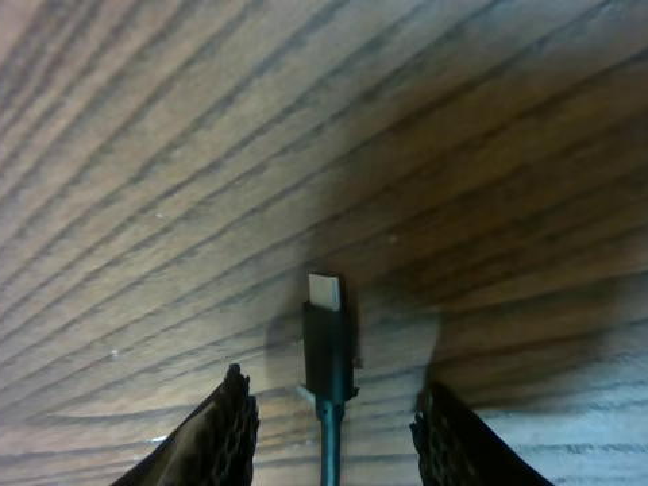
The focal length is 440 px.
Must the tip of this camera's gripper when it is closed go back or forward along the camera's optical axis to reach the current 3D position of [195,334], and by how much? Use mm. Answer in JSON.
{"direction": "forward", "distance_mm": 23}

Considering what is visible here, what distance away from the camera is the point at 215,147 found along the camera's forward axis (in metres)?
0.097

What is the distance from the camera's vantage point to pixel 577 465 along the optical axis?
0.089 metres

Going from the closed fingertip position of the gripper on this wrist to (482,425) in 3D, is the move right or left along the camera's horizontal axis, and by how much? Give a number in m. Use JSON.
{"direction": "right", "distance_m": 0.021}

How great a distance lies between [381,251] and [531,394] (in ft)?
0.140

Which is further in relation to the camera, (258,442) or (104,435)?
(104,435)

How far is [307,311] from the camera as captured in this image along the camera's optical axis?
0.321ft

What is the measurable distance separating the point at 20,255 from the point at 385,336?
0.364 feet

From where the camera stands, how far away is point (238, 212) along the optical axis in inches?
3.93

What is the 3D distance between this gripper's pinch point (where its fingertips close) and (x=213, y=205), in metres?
0.053

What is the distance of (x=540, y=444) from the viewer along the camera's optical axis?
9.1 cm

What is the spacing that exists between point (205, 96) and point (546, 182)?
70mm

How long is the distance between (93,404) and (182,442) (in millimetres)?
97

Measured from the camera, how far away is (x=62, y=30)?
0.333ft

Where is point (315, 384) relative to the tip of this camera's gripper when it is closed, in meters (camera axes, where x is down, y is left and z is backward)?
(-0.002, 0.006, -0.007)

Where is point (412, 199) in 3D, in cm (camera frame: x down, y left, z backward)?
(-0.9, -1.7, -8.4)

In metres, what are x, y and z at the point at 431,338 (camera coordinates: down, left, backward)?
(0.020, -0.023, -0.092)

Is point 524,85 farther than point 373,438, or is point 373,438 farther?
point 373,438

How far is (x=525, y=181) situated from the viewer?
7.5 centimetres

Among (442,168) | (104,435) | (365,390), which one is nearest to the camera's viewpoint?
(442,168)

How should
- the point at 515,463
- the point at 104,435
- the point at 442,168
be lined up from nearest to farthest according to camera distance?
the point at 515,463
the point at 442,168
the point at 104,435

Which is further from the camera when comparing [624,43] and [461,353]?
[461,353]

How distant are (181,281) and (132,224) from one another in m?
0.019

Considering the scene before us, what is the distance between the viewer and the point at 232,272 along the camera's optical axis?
0.347 ft

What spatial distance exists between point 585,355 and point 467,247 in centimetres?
3.1

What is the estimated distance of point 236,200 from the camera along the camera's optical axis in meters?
0.099

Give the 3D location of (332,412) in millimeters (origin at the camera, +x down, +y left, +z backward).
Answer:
(41, -2, -105)
